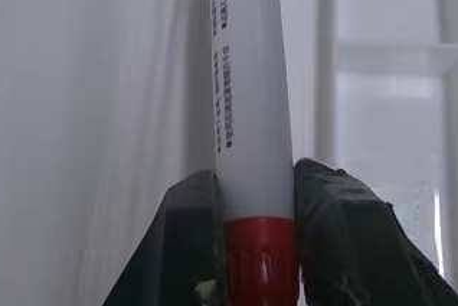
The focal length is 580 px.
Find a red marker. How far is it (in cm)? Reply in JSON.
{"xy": [248, 54], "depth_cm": 10.5}
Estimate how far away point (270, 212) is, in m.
0.09
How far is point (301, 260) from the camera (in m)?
0.09
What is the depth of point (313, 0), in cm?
17.8
